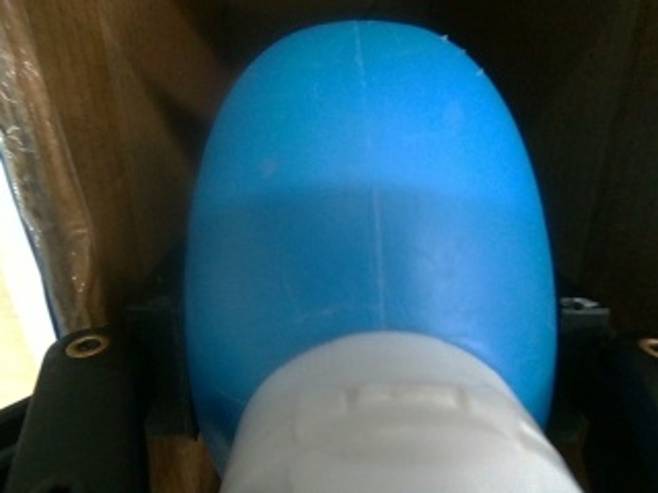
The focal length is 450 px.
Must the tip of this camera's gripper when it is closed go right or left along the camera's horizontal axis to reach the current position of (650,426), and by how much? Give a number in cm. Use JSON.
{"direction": "right", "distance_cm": 4.0}

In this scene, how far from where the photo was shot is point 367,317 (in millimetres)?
67

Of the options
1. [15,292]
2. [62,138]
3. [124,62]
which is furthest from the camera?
[15,292]

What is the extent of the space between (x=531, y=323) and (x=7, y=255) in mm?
275

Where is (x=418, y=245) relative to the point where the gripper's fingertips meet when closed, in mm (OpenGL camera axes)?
(11, 8, 47)

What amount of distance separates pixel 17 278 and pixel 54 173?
0.24 meters

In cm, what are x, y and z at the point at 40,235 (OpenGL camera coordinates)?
(-4.0, 0.2, -5.9)

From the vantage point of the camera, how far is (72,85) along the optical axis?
6.3cm

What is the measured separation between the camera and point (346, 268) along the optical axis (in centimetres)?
6.7

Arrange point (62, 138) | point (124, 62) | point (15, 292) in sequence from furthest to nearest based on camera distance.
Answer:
point (15, 292) → point (124, 62) → point (62, 138)

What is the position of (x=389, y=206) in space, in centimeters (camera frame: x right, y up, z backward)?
(0.9, 0.6, -6.7)

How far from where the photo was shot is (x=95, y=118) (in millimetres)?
70

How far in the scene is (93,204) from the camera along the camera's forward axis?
6.8cm

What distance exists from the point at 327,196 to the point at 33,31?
4.4 cm

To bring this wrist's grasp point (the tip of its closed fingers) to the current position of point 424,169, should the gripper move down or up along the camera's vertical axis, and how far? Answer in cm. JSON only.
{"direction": "up", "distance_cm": 1.9}

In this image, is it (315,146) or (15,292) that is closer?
(315,146)

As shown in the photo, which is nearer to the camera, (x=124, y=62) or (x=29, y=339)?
(x=124, y=62)

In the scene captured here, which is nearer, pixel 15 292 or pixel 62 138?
pixel 62 138

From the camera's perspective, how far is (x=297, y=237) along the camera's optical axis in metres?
0.07

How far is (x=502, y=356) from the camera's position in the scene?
0.07 meters

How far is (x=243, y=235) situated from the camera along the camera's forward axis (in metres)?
0.07

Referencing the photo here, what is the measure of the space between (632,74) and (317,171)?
6.2 centimetres

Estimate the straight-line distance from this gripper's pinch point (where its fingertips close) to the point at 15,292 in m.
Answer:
0.23

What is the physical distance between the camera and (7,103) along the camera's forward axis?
0.05 m

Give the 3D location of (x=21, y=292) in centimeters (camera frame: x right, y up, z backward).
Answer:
(-18.3, -2.7, -25.1)
